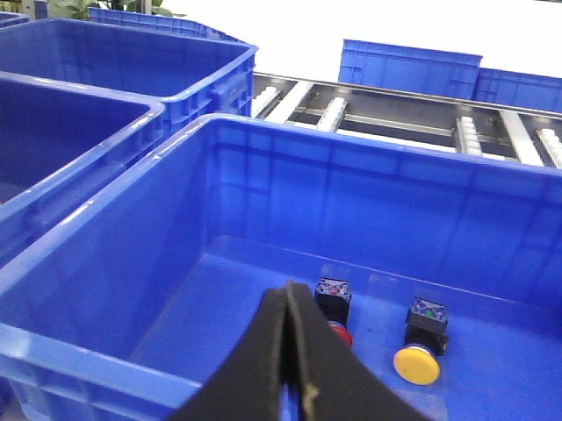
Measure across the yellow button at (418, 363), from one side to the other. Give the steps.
Physical size ~ 3.2 cm
Edge pixels: (404, 378), (429, 353)
Size in the image = sqrt((429 - 404)**2 + (378 - 353)**2) = 35 px
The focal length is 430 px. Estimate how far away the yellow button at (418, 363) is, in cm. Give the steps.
Depth = focal length * physical size / size in the image = 430 * 3.2 / 35 = 39.3 cm
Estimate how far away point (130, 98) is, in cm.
47.0
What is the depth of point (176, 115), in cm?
50.3
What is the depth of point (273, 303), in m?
0.102
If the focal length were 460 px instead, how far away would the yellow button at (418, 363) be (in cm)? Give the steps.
Depth = focal length * physical size / size in the image = 460 * 3.2 / 35 = 42.1 cm
